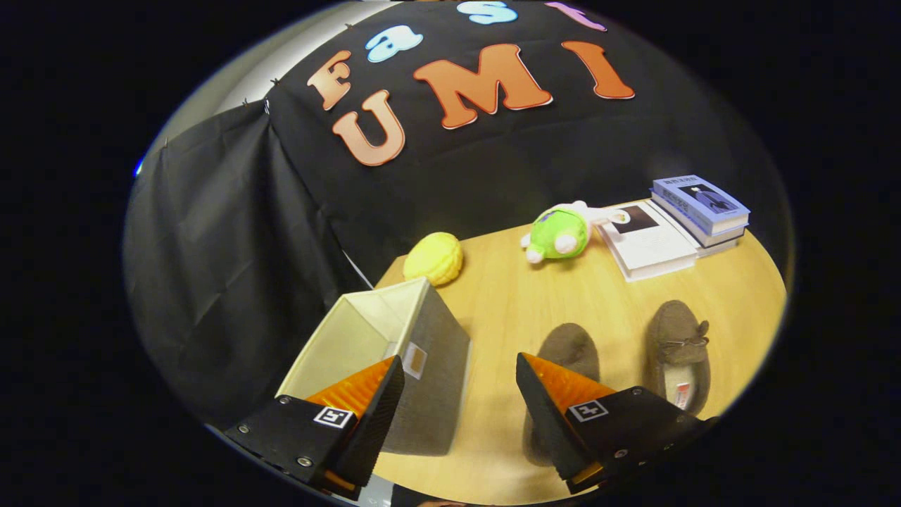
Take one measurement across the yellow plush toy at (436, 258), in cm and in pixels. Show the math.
True size ≈ 12.8 cm
Edges: (410, 252), (462, 264)
Apparent size = √((462 - 410)² + (264 - 252)²) = 53 px
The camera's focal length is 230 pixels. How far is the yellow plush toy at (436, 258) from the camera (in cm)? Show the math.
Depth = focal length · true size / apparent size = 230 · 12.8 / 53 = 55.5 cm
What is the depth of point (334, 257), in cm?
87.9
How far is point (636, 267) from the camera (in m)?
0.291
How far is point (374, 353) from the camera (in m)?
0.372
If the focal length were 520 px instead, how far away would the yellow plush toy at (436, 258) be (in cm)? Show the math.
Depth = focal length · true size / apparent size = 520 · 12.8 / 53 = 125.6 cm
